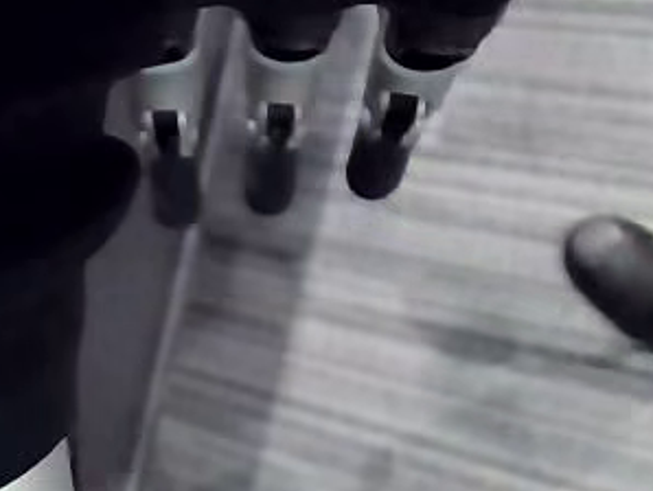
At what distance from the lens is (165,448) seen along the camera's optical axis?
64.9cm

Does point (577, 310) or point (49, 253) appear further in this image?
point (577, 310)

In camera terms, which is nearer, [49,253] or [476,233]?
[49,253]

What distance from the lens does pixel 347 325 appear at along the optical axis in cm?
61.0

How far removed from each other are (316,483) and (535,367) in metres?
0.221

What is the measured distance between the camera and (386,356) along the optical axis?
598 mm

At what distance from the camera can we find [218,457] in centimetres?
63.4

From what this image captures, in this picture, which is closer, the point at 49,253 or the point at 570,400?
the point at 49,253

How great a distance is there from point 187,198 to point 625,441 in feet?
1.538

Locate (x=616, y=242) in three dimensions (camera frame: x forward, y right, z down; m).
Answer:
(0.551, 0.225, -0.001)

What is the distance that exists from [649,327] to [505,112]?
208mm

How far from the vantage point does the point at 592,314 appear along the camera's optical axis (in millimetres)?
559

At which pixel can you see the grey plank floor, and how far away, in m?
[454,347], 0.583 m

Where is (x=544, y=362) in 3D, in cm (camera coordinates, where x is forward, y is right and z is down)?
(56.5, 17.6, 9.8)

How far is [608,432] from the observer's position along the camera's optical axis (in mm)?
549

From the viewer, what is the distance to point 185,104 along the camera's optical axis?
136 mm

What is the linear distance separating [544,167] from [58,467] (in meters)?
0.529

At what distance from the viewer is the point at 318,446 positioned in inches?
23.98
